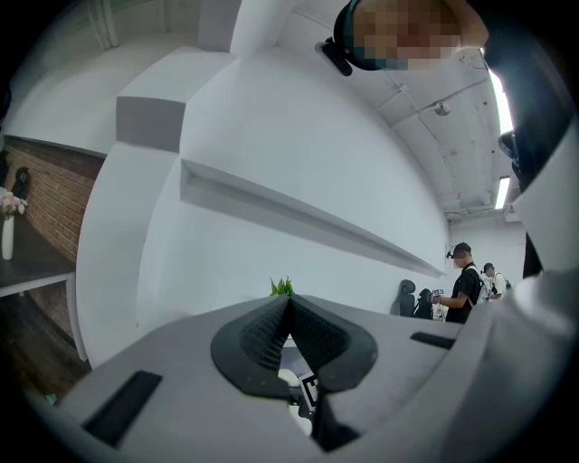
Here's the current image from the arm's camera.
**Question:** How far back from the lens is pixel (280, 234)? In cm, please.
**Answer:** 77.1

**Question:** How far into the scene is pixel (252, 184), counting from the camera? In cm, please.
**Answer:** 58.9

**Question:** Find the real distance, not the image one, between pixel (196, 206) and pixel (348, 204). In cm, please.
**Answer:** 85.0

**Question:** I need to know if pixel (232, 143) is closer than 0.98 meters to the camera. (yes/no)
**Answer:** Yes

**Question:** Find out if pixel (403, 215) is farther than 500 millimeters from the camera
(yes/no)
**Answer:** Yes

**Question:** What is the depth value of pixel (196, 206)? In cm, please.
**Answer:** 61.0

